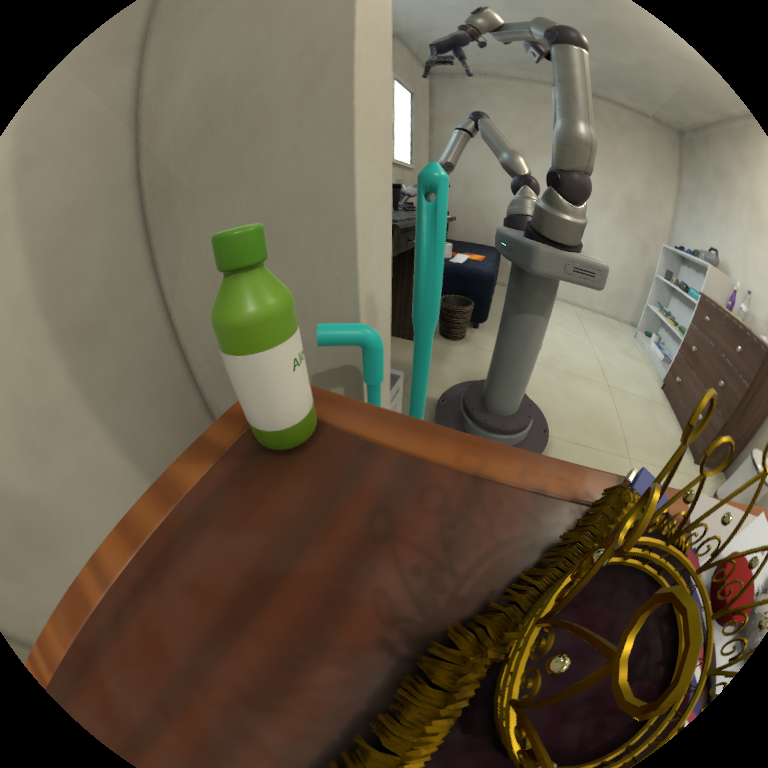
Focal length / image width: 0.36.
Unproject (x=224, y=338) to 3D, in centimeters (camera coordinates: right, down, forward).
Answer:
(-8.6, -2.4, 12.9)

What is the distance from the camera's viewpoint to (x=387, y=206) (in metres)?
0.373

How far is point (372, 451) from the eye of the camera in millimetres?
192

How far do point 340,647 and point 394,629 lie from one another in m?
0.029

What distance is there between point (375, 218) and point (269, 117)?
9.67 inches

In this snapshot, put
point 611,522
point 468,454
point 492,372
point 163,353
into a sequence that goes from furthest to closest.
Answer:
point 492,372 > point 163,353 > point 468,454 > point 611,522

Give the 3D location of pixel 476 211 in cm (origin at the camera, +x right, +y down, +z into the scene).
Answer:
(98.9, -184.4, 243.1)

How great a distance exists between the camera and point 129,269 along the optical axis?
0.504m

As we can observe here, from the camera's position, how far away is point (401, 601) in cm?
11.1

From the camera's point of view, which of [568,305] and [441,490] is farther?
[568,305]

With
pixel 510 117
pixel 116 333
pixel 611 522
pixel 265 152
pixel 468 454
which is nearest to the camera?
pixel 611 522

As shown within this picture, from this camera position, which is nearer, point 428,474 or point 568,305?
point 428,474

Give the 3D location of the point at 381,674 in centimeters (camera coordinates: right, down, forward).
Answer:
(-0.1, 13.8, 7.8)

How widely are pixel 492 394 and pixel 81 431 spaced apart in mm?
1426

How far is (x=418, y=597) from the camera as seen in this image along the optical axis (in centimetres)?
11.3

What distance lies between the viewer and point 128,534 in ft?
0.379

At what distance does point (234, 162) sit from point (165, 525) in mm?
517

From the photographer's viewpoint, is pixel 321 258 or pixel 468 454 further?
pixel 321 258

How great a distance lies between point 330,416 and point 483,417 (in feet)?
2.999

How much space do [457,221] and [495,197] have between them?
1.695 ft

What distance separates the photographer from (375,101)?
0.778 feet

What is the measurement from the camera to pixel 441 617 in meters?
0.103

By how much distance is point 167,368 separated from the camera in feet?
2.402
